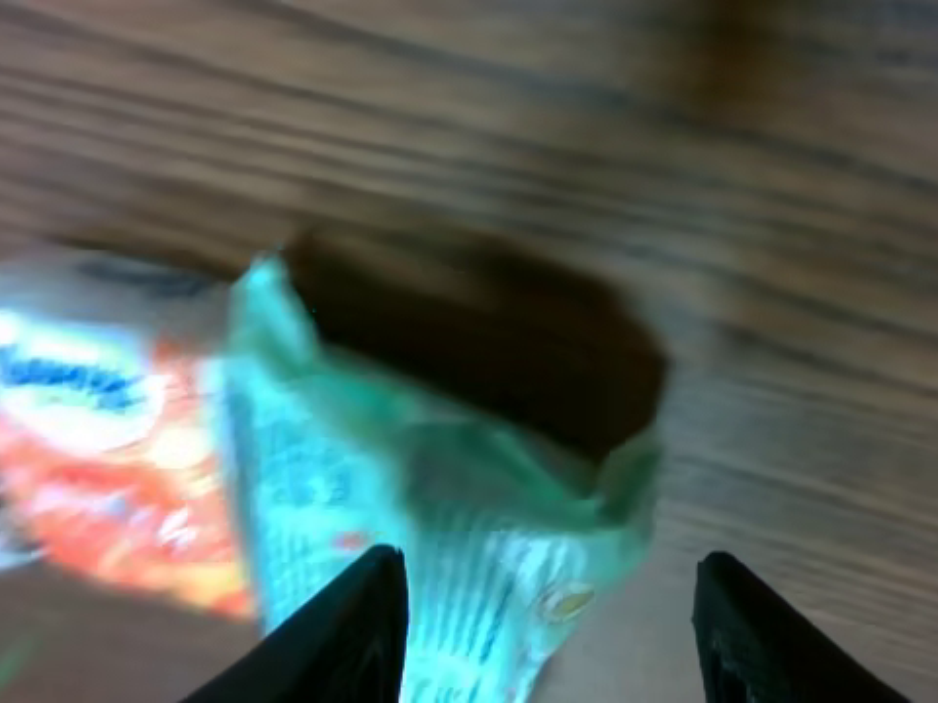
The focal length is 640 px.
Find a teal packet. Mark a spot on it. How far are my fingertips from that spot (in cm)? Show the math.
Where the fingertips would meet: pixel (555, 581), depth ≈ 9.5 cm
Teal packet: pixel (378, 465), depth ≈ 9.8 cm
Ahead = object depth − fingertip depth = 9.8 − 9.5 = 0.3 cm
Right of the fingertips ≈ -2.7 cm
Down from the fingertips ≈ -1.7 cm
Straight-line distance = √(ahead² + right² + down²) = √(0.3² + (-2.7)² + (-1.7)²) = 3.2 cm
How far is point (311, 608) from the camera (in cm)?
7.2
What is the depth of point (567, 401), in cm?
12.0
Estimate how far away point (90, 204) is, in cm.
11.5
